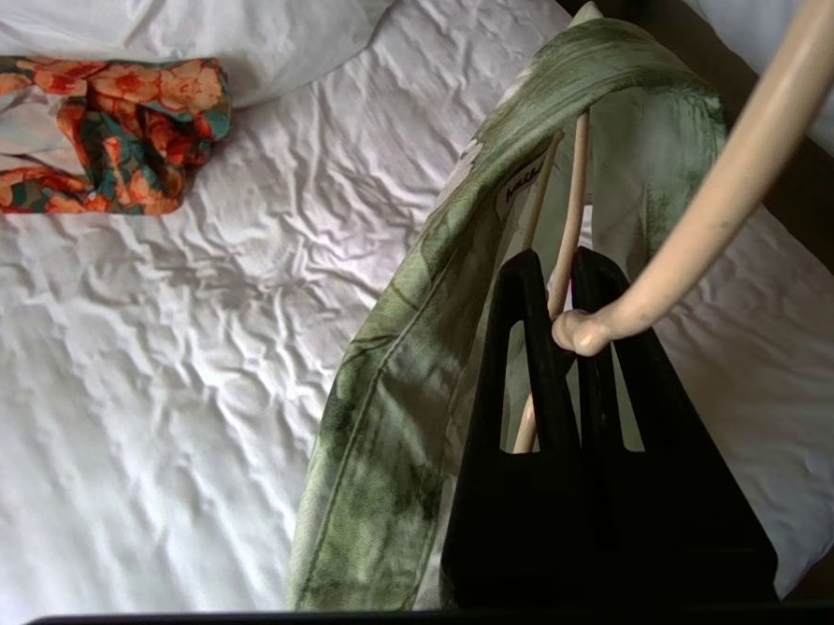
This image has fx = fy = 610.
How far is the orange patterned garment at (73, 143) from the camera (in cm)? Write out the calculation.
Actual size ≈ 22.3 cm
Opposite edges: (73, 212), (75, 61)
Size in the image = √((75 − 73)² + (212 − 61)²) = 151 px
Depth = focal length × actual size / size in the image = 610 × 22.3 / 151 = 90.1 cm
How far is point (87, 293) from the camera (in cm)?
86.2
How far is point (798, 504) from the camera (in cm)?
71.7
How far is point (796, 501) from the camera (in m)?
0.718
